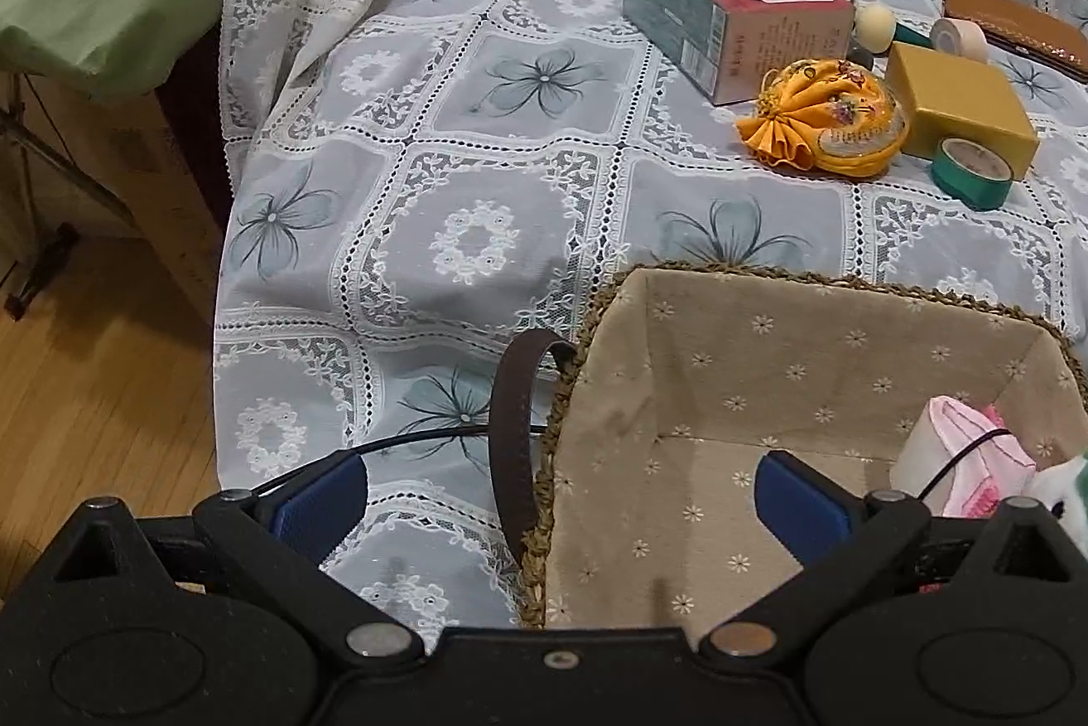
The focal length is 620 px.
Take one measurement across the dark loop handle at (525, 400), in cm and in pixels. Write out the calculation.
Physical span ~ 6.4 cm
Edge pixels: (499, 515), (543, 328)
Span in pixels = sqrt((543 - 499)**2 + (515 - 328)**2) = 192 px
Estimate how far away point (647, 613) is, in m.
0.239
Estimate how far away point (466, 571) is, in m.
0.246
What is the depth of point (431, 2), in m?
0.441
